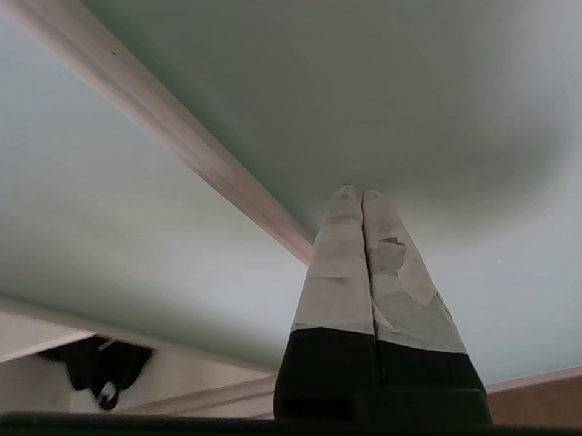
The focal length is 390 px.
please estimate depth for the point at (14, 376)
92.7 centimeters.
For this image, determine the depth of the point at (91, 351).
93.0 centimeters.
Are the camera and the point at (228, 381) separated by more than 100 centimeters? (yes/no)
No.
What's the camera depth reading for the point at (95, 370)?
90.3 centimeters.
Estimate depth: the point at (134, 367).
92.2 centimeters.
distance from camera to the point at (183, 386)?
88.3 centimeters.
